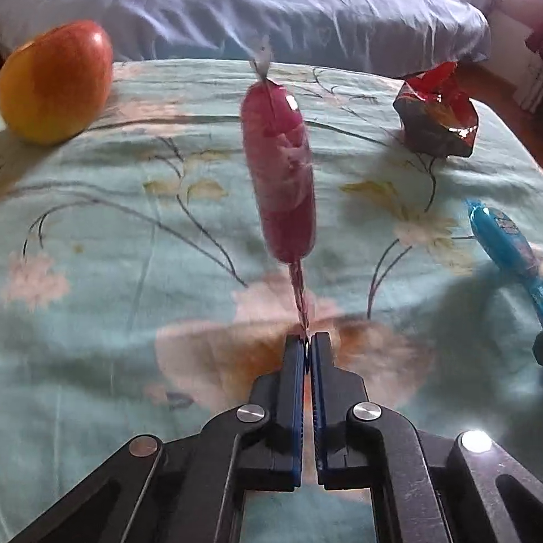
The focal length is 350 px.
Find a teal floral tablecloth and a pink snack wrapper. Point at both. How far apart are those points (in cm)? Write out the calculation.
Teal floral tablecloth: pixel (75, 265), depth ≈ 14.0 cm
Pink snack wrapper: pixel (281, 174), depth ≈ 9.3 cm
Gap across the image ≈ 10.7 cm
Depth gap = 14.0 − 9.3 = 4.7 cm
Total distance = √(gap across the image² + depth gap²) = √(10.7² + 4.7²) = 11.7 cm
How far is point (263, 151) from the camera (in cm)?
8.9
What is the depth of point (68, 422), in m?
0.099
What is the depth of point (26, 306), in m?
0.121
